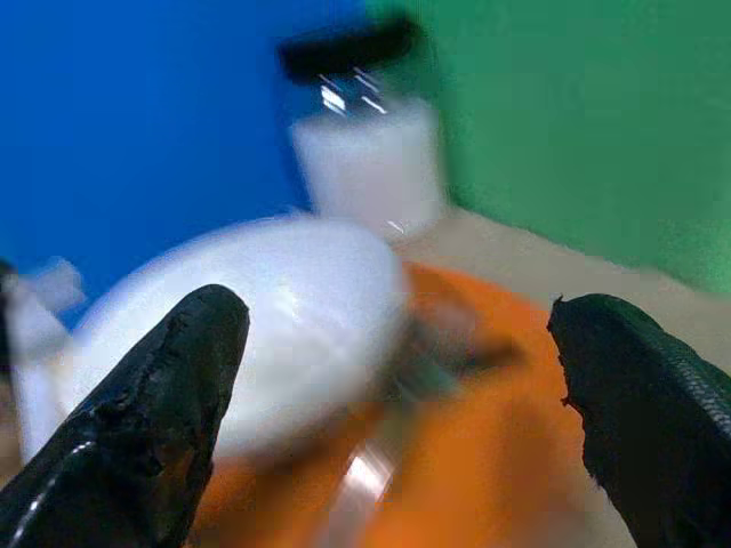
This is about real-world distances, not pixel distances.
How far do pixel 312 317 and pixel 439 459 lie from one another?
0.338 feet

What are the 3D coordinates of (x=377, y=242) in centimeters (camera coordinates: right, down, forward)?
(0.6, -1.4, 23.9)

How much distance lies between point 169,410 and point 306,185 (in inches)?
13.30

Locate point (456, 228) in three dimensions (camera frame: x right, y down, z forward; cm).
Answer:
(7.0, -3.1, 35.4)

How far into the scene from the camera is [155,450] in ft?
0.207

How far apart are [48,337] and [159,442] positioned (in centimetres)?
37.7

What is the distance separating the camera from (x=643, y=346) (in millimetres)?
72

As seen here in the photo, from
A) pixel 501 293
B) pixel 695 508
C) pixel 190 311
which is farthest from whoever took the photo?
pixel 501 293

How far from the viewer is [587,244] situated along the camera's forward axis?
29.1cm

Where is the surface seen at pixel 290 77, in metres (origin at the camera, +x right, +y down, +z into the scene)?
(-0.049, -0.126, 0.303)

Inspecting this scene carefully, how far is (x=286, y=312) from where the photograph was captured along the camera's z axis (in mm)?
266

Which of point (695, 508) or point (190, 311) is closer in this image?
point (695, 508)

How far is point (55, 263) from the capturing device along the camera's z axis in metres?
0.316

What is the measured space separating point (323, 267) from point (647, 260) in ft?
0.601

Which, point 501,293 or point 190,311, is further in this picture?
point 501,293

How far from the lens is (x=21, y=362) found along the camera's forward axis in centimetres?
34.6

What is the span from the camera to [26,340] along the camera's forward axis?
0.372 meters

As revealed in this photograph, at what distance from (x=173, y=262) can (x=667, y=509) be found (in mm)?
257

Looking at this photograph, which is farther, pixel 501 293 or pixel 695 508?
pixel 501 293

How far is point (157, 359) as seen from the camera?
6.9cm

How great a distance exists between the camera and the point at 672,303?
0.796 ft

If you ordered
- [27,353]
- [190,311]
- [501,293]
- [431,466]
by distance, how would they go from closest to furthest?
[190,311] < [431,466] < [501,293] < [27,353]

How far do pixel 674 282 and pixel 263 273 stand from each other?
0.231 meters
